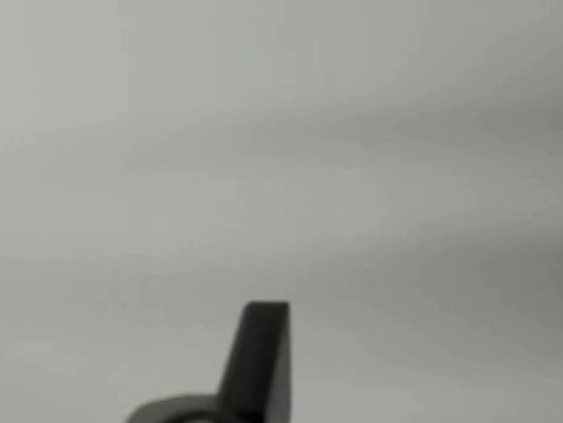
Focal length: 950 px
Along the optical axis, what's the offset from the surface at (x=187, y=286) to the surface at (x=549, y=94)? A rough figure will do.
My estimate is -6 cm.

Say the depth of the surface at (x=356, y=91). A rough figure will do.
It's about 31 cm away.

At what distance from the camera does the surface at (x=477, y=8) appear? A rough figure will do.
About 29 cm.

